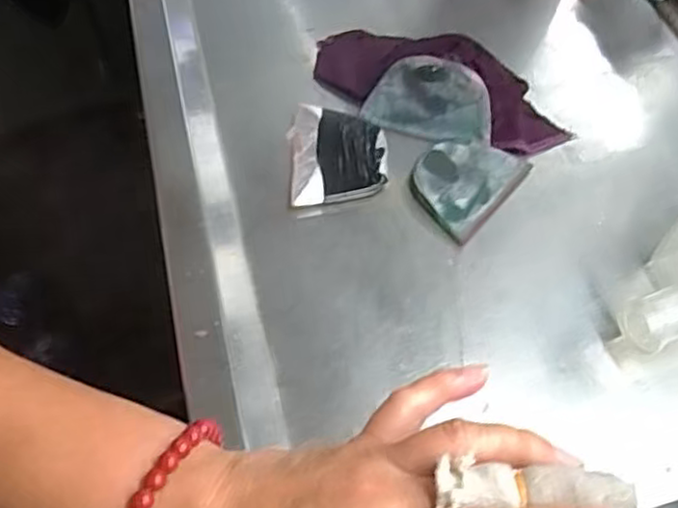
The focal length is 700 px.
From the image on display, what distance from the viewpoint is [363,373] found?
366 mm

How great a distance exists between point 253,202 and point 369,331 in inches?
4.26

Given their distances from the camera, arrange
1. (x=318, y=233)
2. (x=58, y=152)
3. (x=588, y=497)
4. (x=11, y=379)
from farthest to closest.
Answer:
(x=58, y=152), (x=318, y=233), (x=11, y=379), (x=588, y=497)

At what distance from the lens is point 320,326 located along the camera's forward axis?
377 mm

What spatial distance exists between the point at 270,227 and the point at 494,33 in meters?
0.35

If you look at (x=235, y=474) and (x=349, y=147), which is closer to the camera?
(x=235, y=474)

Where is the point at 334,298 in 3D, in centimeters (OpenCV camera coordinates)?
(-0.2, 2.4, 38.8)

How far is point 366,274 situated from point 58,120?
1088 millimetres

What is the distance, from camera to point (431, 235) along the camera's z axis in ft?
1.38

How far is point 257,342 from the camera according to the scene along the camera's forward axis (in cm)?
98.8

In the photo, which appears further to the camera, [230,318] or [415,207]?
[230,318]

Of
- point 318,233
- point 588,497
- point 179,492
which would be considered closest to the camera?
point 588,497

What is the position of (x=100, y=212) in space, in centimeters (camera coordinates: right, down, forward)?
(-37.3, -6.5, 113.1)

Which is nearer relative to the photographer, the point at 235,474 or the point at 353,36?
the point at 235,474

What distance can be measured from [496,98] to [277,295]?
0.677 ft

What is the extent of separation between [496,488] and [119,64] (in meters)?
1.37

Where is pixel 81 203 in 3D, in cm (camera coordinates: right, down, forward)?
(-41.2, -8.1, 115.6)

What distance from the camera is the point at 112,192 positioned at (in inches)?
45.47

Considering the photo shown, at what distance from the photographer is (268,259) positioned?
0.40 m

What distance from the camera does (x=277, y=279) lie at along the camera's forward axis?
1.286 ft

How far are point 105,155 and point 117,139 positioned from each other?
3.7cm

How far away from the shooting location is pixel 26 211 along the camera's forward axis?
1128 mm

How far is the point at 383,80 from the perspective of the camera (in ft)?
1.55
